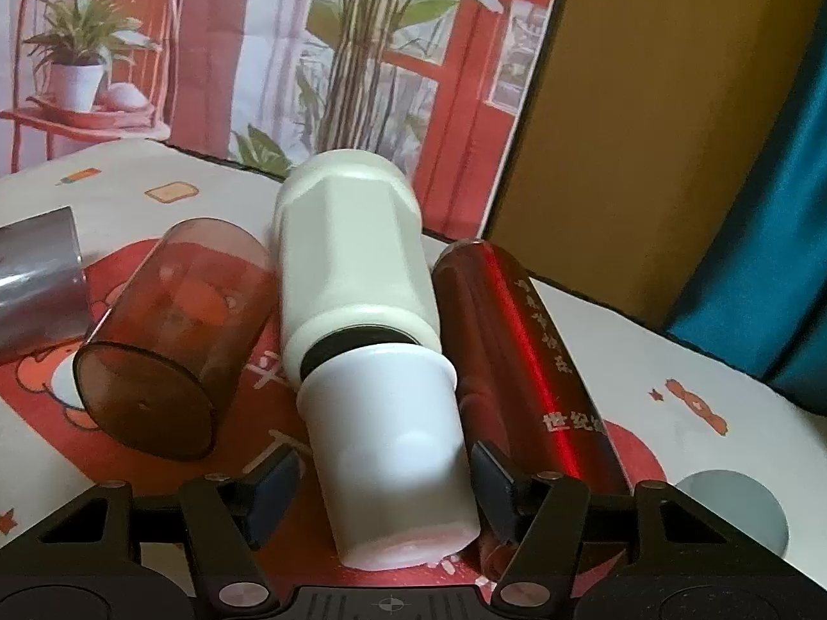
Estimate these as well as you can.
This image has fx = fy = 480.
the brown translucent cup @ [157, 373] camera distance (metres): 0.15
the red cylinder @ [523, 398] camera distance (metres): 0.19
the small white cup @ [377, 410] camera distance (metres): 0.16
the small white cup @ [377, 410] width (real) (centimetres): 5
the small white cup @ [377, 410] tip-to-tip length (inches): 3
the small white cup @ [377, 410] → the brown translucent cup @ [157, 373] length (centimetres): 8
